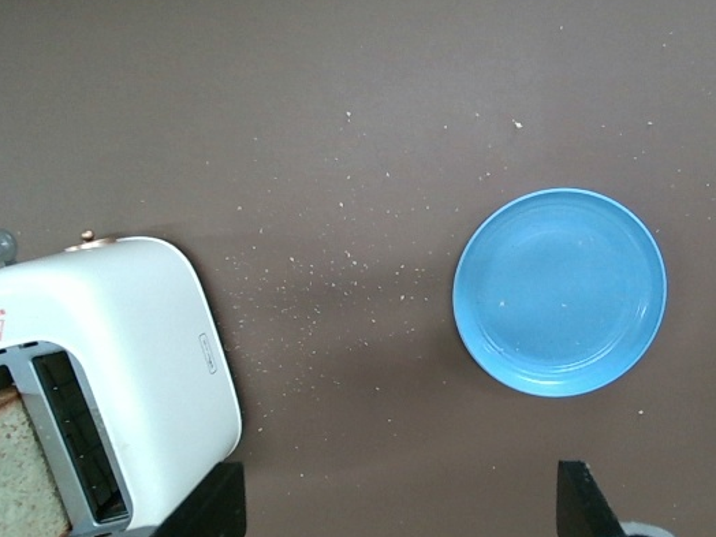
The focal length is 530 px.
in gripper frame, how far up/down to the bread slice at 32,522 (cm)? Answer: Move 12.0 cm down.
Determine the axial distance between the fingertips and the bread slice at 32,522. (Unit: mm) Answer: That'd be 175 mm.
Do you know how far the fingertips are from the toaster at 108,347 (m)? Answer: Looks like 0.284 m.
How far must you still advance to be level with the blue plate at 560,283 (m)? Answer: 0.345 m.
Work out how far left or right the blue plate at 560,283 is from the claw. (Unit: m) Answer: 0.129 m to the right.
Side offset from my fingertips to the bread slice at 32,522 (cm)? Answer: Maybe 25.8 cm to the left.
